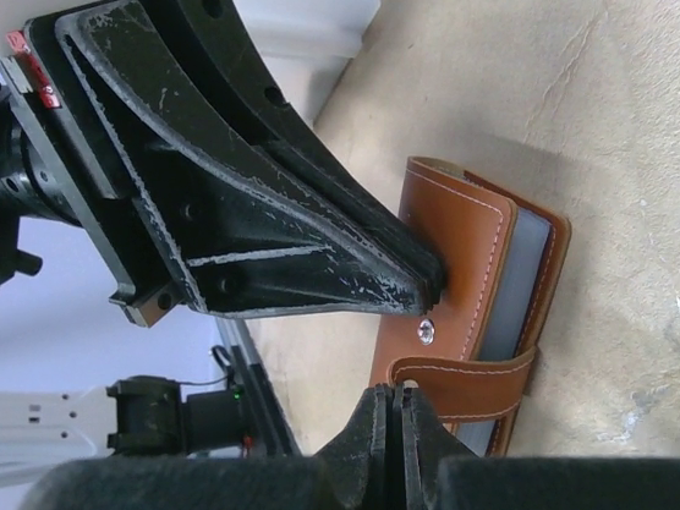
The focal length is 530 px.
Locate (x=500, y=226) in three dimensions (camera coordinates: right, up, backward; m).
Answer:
(0.045, 0.008, -0.144)

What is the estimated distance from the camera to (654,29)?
123 millimetres

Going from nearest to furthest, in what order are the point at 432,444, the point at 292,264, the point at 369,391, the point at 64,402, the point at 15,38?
1. the point at 432,444
2. the point at 369,391
3. the point at 15,38
4. the point at 292,264
5. the point at 64,402

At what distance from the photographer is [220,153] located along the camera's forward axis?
0.16 metres

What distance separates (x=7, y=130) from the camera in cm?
20.5

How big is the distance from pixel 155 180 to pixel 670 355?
15.3 cm

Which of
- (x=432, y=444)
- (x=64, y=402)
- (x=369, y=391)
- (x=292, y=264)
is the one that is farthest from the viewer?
(x=64, y=402)

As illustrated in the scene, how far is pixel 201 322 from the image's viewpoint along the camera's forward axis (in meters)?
0.87

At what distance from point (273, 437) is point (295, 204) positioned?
16.11 inches

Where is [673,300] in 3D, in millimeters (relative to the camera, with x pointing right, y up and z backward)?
(81, -11, -119)

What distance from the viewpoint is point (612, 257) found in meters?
0.14

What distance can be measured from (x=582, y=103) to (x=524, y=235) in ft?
0.13

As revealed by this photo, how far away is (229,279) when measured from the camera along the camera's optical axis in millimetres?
193

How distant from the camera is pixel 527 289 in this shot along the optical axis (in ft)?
0.52

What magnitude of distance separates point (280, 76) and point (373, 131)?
0.08m

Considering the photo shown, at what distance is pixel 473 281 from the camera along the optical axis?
15.3cm

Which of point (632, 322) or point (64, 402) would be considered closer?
point (632, 322)

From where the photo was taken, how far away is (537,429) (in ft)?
0.55

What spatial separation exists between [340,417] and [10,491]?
743 mm

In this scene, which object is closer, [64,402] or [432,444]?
[432,444]

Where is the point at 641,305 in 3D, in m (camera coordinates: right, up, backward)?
(0.078, -0.013, -0.128)

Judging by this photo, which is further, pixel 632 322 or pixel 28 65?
pixel 28 65

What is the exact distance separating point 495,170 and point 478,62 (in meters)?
0.04
